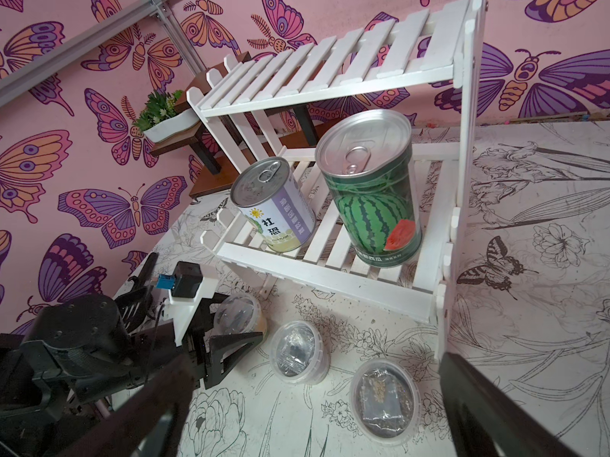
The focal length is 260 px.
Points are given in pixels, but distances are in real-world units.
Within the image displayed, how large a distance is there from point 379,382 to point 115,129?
0.786 m

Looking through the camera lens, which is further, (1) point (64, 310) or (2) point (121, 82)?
(2) point (121, 82)

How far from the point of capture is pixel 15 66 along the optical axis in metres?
0.529

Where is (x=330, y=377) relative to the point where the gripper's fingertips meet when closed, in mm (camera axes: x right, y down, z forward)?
(30, 137, 250)

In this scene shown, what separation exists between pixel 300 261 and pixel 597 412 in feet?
1.026

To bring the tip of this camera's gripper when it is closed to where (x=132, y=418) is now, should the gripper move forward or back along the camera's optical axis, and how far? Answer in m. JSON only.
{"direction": "back", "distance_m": 0.025}

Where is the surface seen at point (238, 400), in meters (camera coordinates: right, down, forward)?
(-0.094, 0.231, 0.380)

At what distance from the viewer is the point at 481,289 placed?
0.328 metres

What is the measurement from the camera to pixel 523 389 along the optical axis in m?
0.260

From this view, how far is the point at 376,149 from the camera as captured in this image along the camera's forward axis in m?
0.188

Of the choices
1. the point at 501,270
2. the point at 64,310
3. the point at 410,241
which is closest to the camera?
the point at 410,241

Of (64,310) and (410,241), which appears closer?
(410,241)

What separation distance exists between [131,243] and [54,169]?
0.750 feet

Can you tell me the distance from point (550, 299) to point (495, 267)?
0.063m

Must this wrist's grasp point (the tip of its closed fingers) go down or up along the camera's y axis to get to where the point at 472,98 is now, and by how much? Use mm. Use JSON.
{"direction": "up", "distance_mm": 139}

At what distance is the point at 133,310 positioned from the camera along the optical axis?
0.588m

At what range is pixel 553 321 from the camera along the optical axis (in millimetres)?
280

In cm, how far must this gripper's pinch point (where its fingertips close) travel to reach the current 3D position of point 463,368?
4.9

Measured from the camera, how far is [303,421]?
0.329 metres

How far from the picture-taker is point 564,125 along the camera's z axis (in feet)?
1.358

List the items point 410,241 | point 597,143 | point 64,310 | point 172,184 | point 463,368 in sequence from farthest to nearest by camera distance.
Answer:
point 172,184, point 597,143, point 64,310, point 410,241, point 463,368

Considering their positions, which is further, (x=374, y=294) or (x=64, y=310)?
(x=64, y=310)

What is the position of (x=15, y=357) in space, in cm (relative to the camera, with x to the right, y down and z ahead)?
(-27.7, 11.6, 26.4)

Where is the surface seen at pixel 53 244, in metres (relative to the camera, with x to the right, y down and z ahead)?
(-0.568, 0.033, 0.615)

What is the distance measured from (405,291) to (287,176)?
15.9cm

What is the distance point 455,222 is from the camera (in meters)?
0.215

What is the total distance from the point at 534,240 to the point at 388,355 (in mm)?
246
